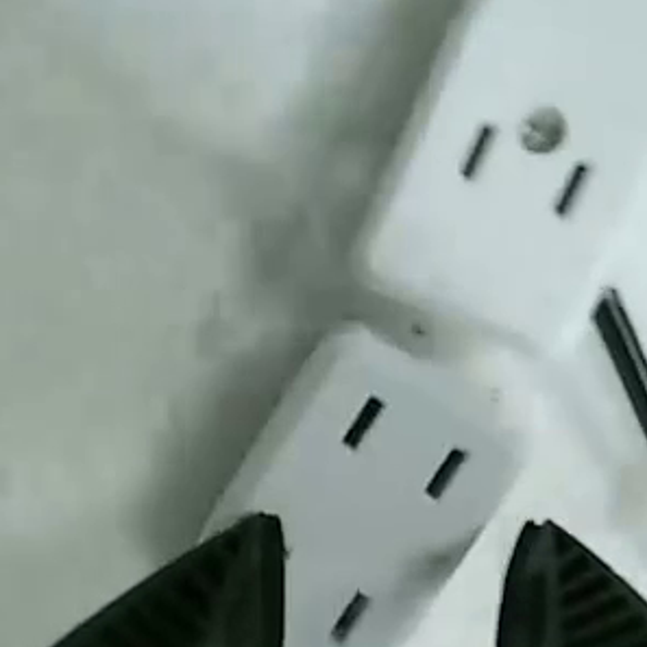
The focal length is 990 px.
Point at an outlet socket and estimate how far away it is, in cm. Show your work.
Location: (380, 478)
Opposite edges: (250, 454), (442, 582)
Size in the image = √((442 − 250)² + (582 − 454)²) = 231 px
True size ≈ 3.2 cm
Distance from the camera = focal length × true size ÷ size in the image = 990 × 3.2 ÷ 231 = 13.7 cm
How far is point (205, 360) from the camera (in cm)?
14.6
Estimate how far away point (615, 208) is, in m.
0.12
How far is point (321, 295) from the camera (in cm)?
14.3
